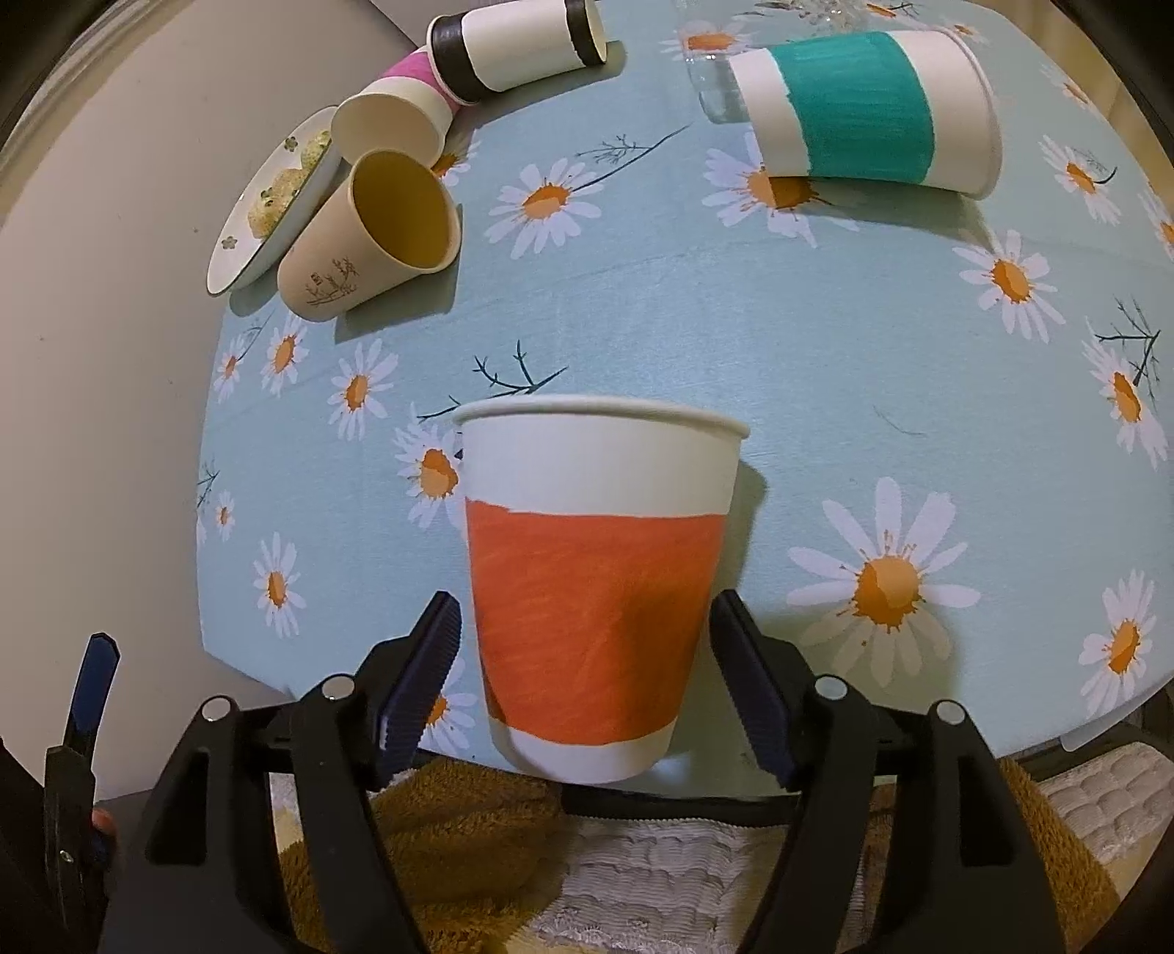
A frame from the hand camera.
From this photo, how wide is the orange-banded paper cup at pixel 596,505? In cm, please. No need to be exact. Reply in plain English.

The orange-banded paper cup at pixel 596,505 has a width of 5 cm.

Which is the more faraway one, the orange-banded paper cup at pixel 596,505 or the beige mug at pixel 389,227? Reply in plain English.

Of the orange-banded paper cup at pixel 596,505 and the beige mug at pixel 389,227, the more distant from the viewpoint is the beige mug.

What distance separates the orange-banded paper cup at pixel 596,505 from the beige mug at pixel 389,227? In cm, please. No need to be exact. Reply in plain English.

The Euclidean distance from the orange-banded paper cup at pixel 596,505 to the beige mug at pixel 389,227 measures 18 cm.

